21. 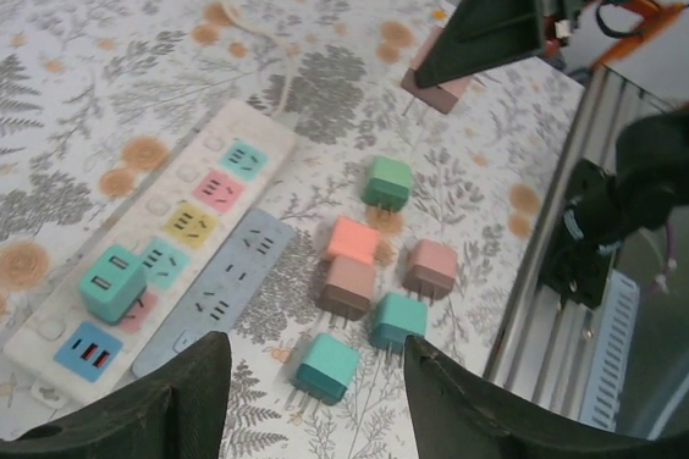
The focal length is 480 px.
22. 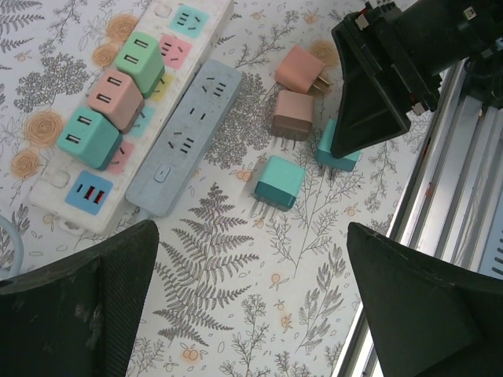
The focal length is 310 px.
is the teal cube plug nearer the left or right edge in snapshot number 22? left
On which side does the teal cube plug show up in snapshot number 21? left
